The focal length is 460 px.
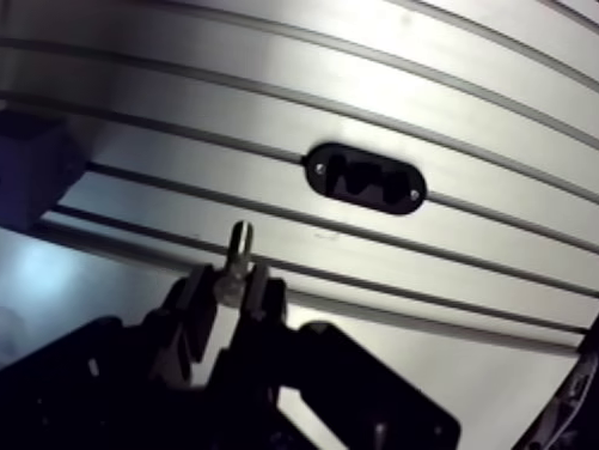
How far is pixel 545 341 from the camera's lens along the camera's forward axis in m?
0.46

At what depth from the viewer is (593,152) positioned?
0.36m

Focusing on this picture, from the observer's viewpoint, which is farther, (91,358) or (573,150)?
(573,150)

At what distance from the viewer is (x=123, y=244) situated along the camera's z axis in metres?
0.41

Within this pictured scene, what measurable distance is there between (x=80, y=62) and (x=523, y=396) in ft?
1.92

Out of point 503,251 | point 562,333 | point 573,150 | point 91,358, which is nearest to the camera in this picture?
point 91,358

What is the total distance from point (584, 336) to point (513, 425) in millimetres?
145

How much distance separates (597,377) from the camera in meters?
1.79

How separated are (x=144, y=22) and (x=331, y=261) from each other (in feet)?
0.87

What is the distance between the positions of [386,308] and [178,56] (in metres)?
0.30

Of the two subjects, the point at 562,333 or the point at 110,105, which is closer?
the point at 110,105

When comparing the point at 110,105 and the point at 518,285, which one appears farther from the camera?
the point at 518,285

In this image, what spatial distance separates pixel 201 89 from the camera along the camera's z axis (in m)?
0.35

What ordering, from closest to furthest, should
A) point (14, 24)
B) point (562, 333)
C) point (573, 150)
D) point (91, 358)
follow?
1. point (91, 358)
2. point (14, 24)
3. point (573, 150)
4. point (562, 333)

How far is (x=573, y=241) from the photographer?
16.06 inches

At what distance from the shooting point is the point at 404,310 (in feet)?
1.43

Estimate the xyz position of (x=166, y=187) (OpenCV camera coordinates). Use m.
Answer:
(-0.116, -0.033, 0.389)

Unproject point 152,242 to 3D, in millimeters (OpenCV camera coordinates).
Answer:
(-136, 16, 410)

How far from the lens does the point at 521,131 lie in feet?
1.18

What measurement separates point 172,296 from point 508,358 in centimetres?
41.5

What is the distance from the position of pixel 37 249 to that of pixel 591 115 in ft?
1.78

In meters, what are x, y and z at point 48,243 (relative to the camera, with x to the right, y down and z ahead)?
(-0.244, 0.017, 0.397)

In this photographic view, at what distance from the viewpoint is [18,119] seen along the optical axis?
33.6cm
